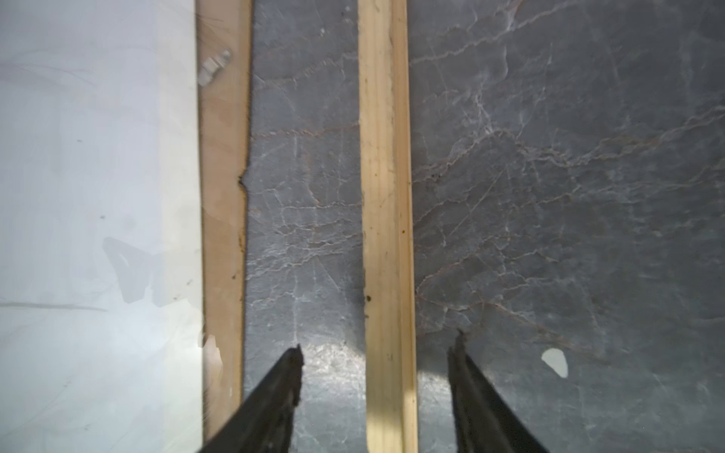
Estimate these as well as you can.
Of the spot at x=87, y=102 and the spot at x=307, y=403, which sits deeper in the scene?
spot at x=87, y=102

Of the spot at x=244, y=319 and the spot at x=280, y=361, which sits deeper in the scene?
spot at x=244, y=319

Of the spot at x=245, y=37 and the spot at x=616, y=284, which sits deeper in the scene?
spot at x=245, y=37

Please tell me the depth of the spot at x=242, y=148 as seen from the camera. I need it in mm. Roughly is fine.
134

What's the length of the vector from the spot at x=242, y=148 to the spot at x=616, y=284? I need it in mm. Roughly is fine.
181

